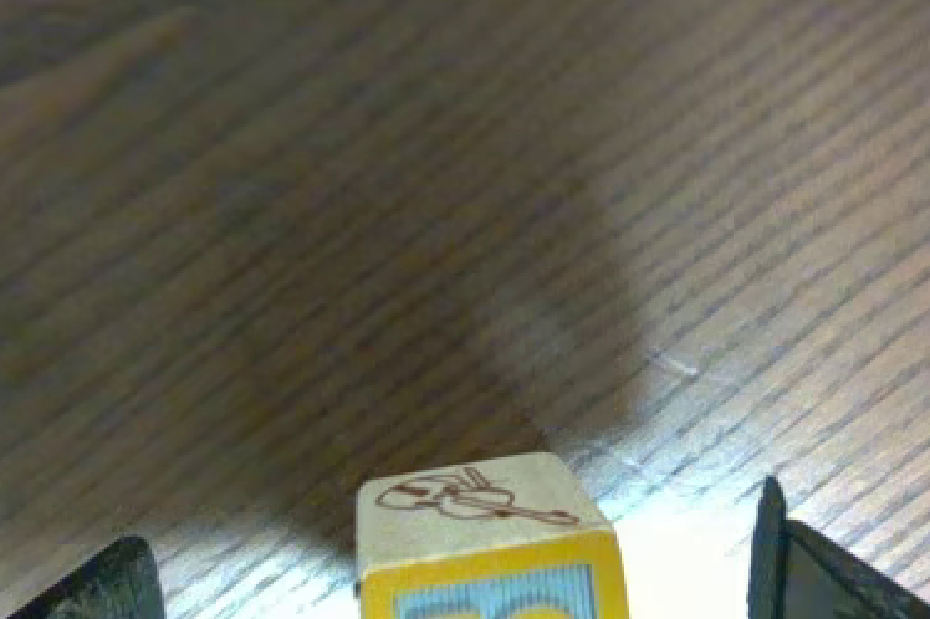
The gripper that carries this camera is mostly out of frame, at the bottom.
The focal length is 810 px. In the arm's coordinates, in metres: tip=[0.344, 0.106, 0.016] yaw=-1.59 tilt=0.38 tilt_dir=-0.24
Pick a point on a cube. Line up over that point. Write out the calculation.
Cube: at (496, 617)
Going straight down, the gripper lands at: (445, 607)
Gap right in the picture ≈ 0.004 m
Gap up in the picture ≈ 0.003 m
Picture right, in the arm's axes = (cos(yaw), sin(yaw)) = (cos(-1.59), sin(-1.59)) = (-0.019, -1.000)
Picture up, in the arm's axes = (-sin(yaw), cos(yaw)) = (1.000, -0.019)
Move = gap right × picture right + gap up × picture up = 0.004 × (-0.019, -1.000) + 0.003 × (1.000, -0.019) = (0.003, -0.004) m
Target = tip + move = (0.344, 0.106) + (0.003, -0.004) = (0.347, 0.102) m
Length of the move = √(0.003² + (-0.004)²) = 0.005 m
Lined up already (within 0.02 m)? 0.005 < 0.02, so yes
